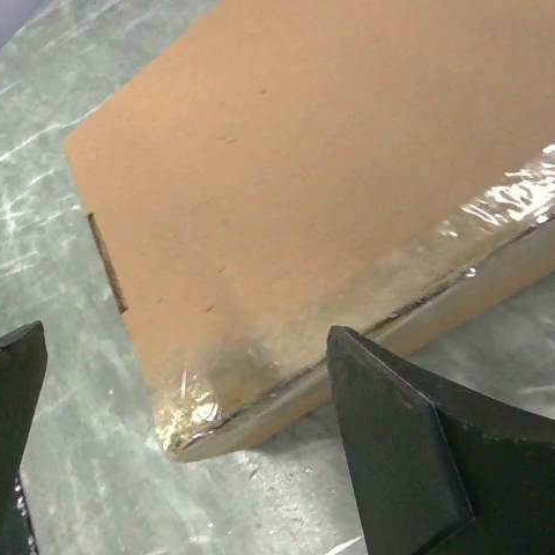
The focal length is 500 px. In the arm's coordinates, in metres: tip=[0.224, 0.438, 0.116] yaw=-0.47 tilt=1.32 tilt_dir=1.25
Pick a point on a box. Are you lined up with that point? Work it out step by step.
Box: pixel (339, 170)
Going straight down, the gripper lands at: (245, 364)
Offset right in the picture ≈ 0.041 m
Offset up in the picture ≈ 0.068 m
Picture right, in the arm's axes = (cos(yaw), sin(yaw)) = (cos(-0.47), sin(-0.47)) = (0.892, -0.453)
Picture up, in the arm's axes = (-sin(yaw), cos(yaw)) = (0.453, 0.892)
Move = offset right · picture right + offset up · picture up = 0.041 · (0.892, -0.453) + 0.068 · (0.453, 0.892) = (0.067, 0.042) m
New position = tip + move = (0.224, 0.438) + (0.067, 0.042) = (0.291, 0.480) m
Length of the move = √(0.067² + 0.042²) = 0.079 m
Lined up (within 0.02 m)? 0.079 ≥ 0.02, so no
